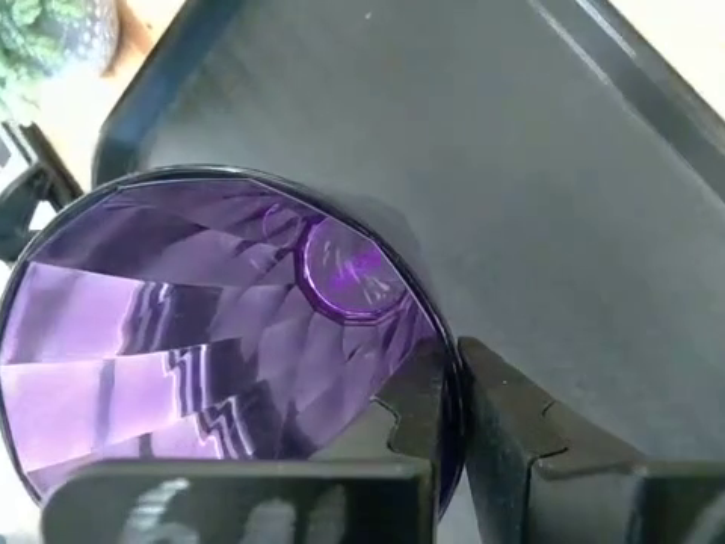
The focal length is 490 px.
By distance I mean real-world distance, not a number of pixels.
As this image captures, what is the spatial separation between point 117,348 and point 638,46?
10.26 inches

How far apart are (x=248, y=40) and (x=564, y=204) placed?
244 mm

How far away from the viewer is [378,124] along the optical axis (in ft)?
1.031

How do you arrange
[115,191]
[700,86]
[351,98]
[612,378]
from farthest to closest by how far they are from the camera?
[351,98], [612,378], [700,86], [115,191]

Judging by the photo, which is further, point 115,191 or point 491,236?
point 491,236

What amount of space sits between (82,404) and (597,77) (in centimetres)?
27.2

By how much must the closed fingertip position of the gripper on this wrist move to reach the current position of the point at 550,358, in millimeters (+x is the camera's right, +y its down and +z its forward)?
(91, 32, 173)

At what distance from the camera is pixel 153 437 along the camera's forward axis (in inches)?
5.03

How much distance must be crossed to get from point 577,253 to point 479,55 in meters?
0.129

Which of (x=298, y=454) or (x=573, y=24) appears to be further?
(x=573, y=24)

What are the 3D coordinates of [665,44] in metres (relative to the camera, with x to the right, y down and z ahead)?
(0.159, -0.119, 0.241)

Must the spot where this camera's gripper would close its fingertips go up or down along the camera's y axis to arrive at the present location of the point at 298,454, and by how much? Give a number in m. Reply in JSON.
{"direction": "down", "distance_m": 0.030}

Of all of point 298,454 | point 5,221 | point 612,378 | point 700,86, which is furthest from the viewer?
point 5,221

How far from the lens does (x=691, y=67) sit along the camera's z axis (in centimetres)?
23.7

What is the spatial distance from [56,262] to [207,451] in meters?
0.059

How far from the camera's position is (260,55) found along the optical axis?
13.68 inches

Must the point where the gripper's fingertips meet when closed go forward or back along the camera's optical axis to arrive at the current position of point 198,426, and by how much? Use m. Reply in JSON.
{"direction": "forward", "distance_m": 0.027}

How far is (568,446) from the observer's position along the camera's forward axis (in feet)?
0.191

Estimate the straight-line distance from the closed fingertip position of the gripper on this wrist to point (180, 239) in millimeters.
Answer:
77

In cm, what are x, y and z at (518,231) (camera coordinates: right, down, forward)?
(9.3, -2.4, 28.2)

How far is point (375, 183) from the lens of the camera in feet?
1.048

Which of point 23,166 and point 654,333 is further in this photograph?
point 23,166

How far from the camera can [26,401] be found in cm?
11.3

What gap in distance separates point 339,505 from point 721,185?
0.274m

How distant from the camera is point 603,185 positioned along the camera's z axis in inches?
10.17

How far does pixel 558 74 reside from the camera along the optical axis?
263 mm

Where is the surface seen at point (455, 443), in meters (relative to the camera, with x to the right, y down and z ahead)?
(0.018, 0.033, 0.092)
